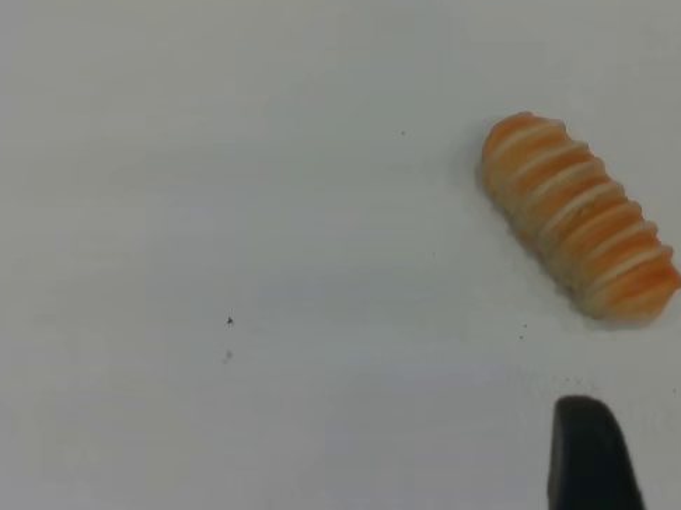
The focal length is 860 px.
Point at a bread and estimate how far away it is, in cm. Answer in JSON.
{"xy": [590, 237], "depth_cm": 46.8}
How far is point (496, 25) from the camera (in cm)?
59.0
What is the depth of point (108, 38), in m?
0.57
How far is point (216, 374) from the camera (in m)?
0.47
